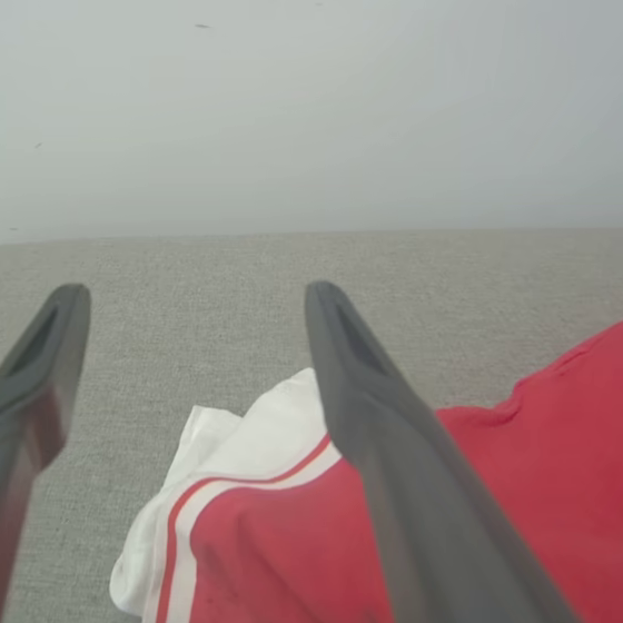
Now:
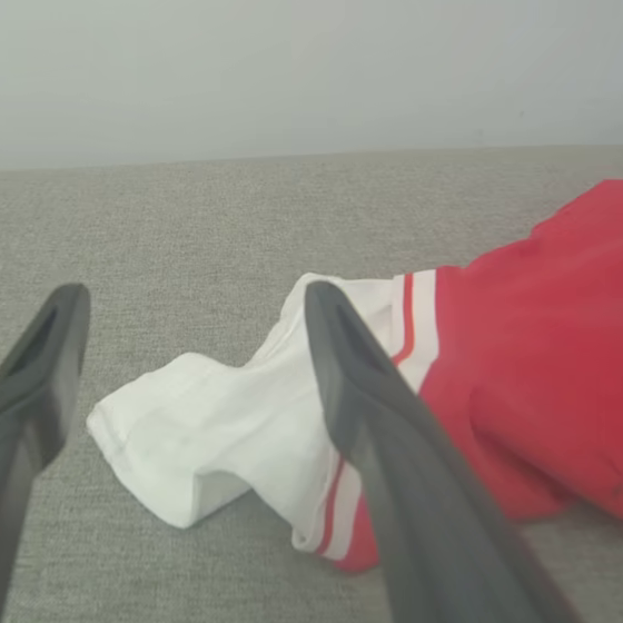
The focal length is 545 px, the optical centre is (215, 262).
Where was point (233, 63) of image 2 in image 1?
[309, 146]
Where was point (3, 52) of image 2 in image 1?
[108, 134]
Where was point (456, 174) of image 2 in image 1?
[520, 256]
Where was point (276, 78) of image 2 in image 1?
[348, 158]
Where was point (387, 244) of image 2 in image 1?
[458, 322]
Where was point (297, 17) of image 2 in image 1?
[369, 106]
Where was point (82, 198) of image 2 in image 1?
[183, 268]
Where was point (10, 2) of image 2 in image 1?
[117, 92]
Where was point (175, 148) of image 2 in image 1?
[253, 218]
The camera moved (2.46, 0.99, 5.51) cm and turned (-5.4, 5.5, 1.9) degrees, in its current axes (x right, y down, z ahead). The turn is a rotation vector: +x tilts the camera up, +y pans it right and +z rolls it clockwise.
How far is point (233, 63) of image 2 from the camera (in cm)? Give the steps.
Match in image 1: (309, 146)
Lens distortion: small
With the camera's turn undone = (309, 146) rotated by (5.4, -5.5, -1.9) degrees = (253, 90)
Shift in y = 90 − 63 = 27 px
Pixels from centre = 90 − 262 = -172 px
Depth = (focal length × move down − pixels from centre × move ahead) ÷ shift = (545 × 0.99 − (-172) × 5.51) ÷ 27 = (539.55 − (-947.72)) ÷ 27 = 1487.27 ÷ 27 = 55.1 cm
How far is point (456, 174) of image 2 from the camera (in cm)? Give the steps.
Match in image 1: (520, 256)
Lens distortion: small
With the camera's turn undone = (520, 256) rotated by (5.4, -5.5, -1.9) degrees = (455, 197)
Shift in y = 197 − 174 = 23 px
Pixels from centre = 197 − 262 = -65 px
Depth = (focal length × move down − pixels from centre × move ahead) ÷ shift = (545 × 0.99 − (-65) × 5.51) ÷ 23 = (539.55 − (-358.15)) ÷ 23 = 897.7 ÷ 23 = 39.0 cm
